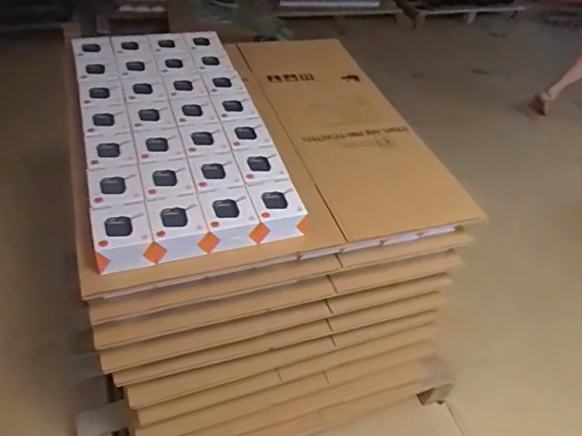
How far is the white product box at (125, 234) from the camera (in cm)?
91.7
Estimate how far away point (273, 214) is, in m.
0.971
